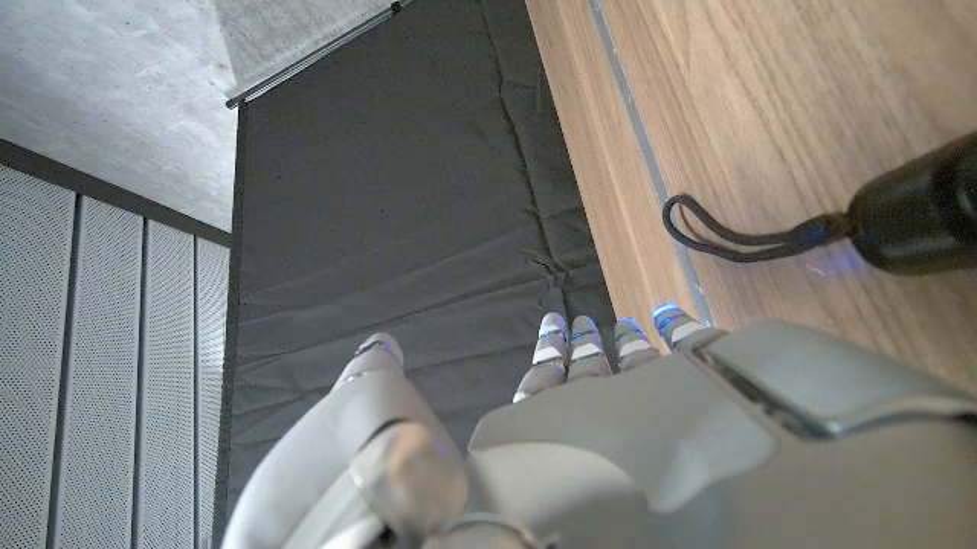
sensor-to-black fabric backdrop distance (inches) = 30.0
